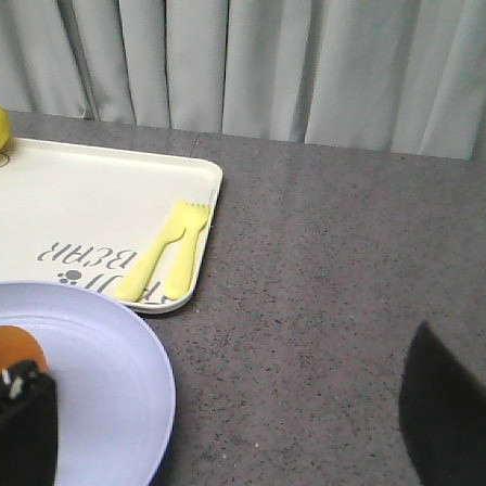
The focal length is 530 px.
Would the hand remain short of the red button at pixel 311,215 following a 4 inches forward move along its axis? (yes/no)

can't see any red button

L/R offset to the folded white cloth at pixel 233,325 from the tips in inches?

can't see any folded white cloth

